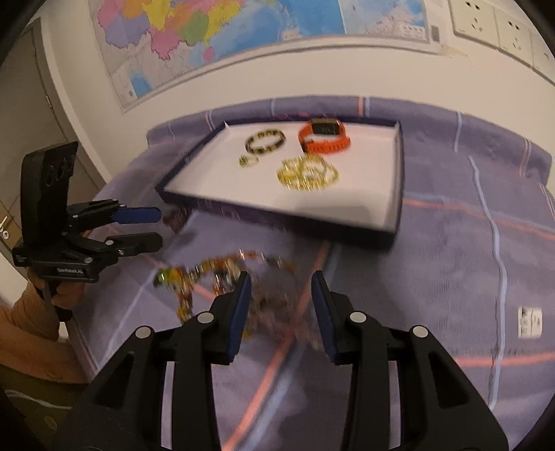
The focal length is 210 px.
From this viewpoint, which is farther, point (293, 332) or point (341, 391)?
point (293, 332)

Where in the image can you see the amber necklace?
[223, 265]

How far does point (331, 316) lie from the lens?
0.259 ft

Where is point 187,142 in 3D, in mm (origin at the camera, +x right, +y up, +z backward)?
(-209, 182, -423)

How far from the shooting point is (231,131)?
364 millimetres

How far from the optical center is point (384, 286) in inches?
5.57

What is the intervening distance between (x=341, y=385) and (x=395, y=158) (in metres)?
0.243

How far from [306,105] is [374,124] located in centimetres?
14.1

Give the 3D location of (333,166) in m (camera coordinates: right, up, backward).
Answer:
(0.063, 0.067, -0.239)

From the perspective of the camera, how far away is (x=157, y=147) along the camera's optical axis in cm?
48.0

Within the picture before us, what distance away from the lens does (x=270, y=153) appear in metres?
0.290

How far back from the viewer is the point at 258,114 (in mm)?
384

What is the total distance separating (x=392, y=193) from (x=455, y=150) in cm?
20.5

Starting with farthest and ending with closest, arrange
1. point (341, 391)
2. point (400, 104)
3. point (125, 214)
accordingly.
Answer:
point (400, 104) > point (125, 214) > point (341, 391)

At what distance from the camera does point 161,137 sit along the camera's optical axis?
21.38 inches

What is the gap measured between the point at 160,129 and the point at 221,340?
0.667m

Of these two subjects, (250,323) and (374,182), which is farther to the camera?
(374,182)

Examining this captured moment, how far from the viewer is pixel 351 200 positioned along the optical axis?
0.204 metres

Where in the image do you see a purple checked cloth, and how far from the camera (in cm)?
(451, 260), 13.4 cm

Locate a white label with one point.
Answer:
[530,323]
